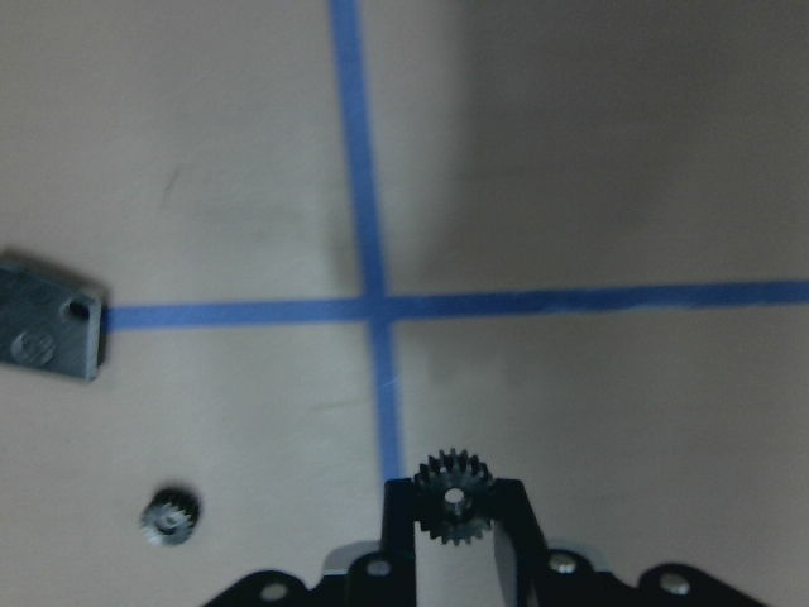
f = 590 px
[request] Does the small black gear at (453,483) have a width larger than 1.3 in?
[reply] No
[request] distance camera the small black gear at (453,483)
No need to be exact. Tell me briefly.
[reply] Roughly 6 in from the viewpoint.
